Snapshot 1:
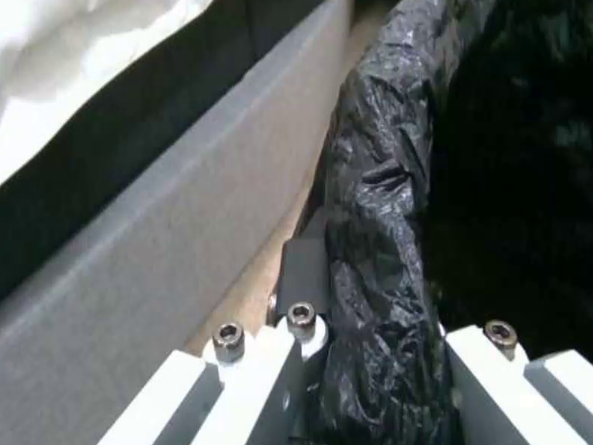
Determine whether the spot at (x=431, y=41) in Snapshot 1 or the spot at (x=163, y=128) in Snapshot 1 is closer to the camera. The spot at (x=431, y=41) in Snapshot 1.
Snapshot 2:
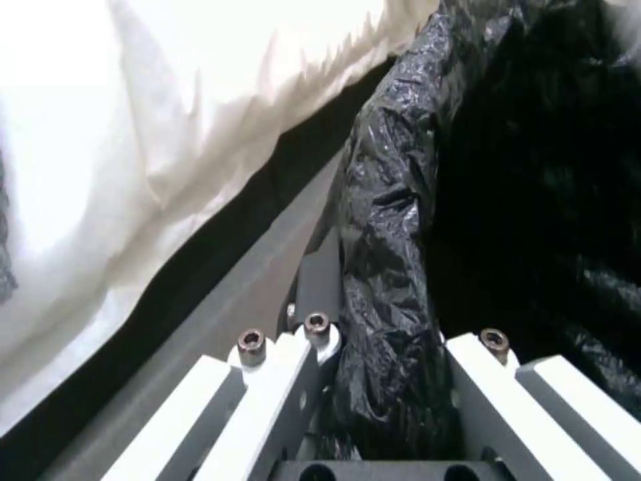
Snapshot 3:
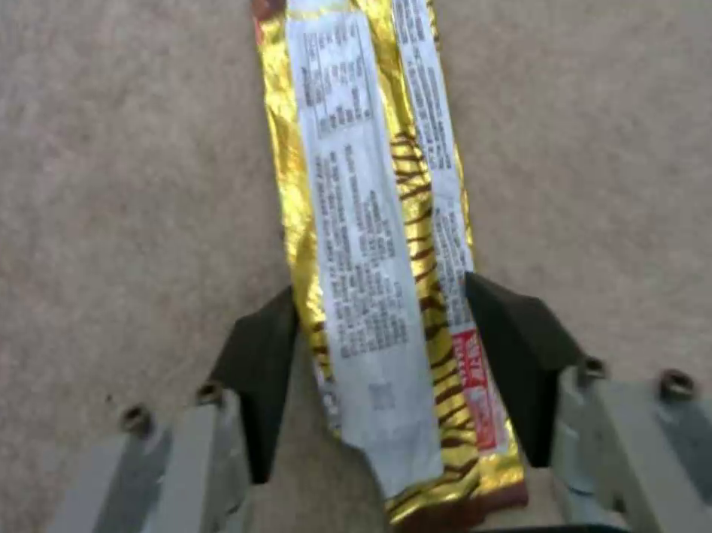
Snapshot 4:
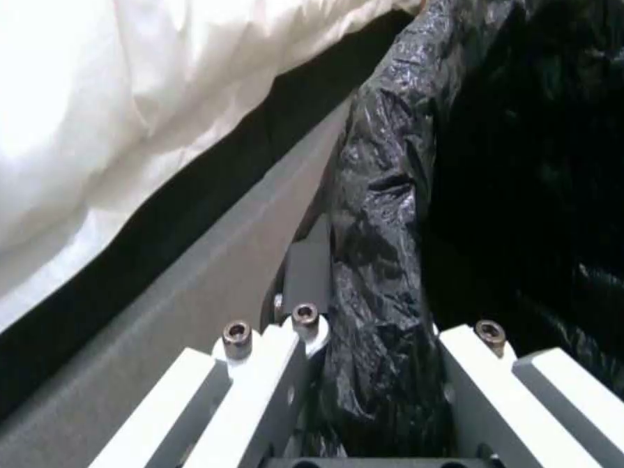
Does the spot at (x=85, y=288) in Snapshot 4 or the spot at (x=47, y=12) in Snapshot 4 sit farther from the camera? The spot at (x=85, y=288) in Snapshot 4.
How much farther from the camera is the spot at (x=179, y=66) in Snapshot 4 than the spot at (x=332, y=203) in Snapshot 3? 15.2 cm.
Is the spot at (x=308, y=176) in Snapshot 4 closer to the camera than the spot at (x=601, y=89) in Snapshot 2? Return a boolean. False
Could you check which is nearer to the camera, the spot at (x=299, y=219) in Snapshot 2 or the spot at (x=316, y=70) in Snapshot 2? The spot at (x=316, y=70) in Snapshot 2.
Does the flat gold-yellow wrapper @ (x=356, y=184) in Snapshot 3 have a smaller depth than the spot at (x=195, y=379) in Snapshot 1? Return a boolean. False
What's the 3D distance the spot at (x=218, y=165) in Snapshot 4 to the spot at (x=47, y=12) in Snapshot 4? 23.7 cm.
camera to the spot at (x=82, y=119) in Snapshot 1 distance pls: 29.2 cm.
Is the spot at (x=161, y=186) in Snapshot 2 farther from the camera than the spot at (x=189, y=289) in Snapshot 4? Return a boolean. False
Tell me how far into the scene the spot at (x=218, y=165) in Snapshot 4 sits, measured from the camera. 42.9 cm.
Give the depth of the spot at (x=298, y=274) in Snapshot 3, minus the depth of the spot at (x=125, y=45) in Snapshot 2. -10.1 cm.
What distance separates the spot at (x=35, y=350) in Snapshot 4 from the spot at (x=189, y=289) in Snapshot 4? 14.4 cm.
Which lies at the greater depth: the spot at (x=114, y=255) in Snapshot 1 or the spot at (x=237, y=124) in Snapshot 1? The spot at (x=237, y=124) in Snapshot 1.
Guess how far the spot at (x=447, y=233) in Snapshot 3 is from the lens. 14.4 cm.
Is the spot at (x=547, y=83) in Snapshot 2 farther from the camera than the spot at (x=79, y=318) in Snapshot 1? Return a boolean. False
